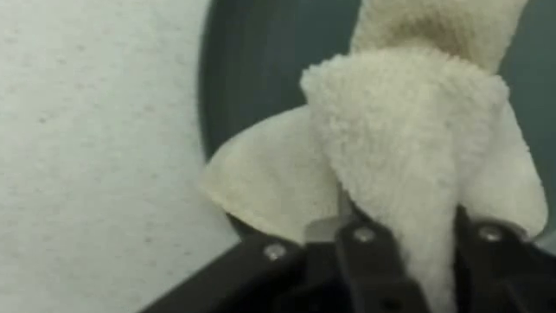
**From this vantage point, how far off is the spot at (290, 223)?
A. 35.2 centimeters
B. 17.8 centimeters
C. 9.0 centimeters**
B.

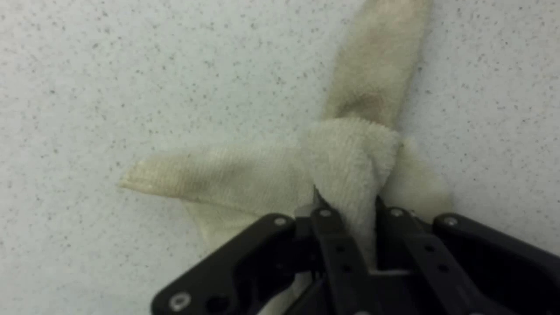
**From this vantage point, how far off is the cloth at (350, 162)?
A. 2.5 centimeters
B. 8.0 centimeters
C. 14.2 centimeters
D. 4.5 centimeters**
C.

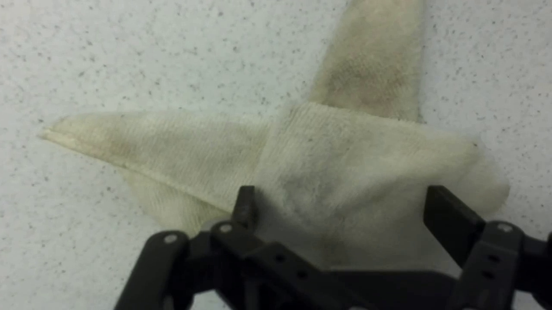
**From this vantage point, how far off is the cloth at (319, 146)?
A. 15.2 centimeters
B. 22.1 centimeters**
A.

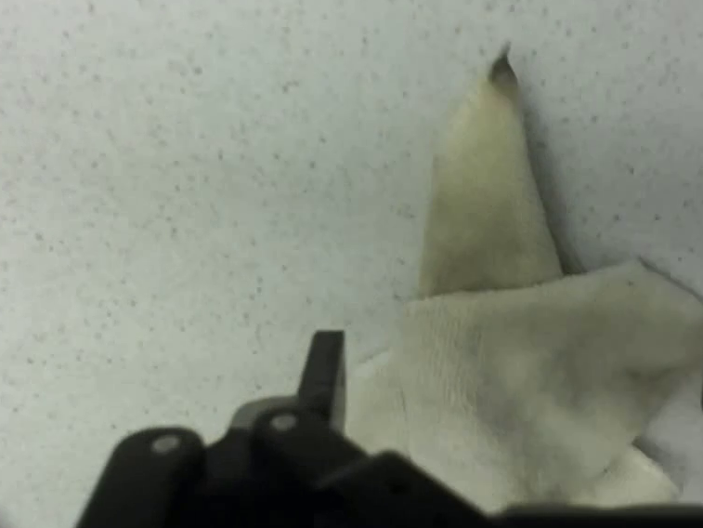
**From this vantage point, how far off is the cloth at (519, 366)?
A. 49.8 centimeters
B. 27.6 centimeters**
B.

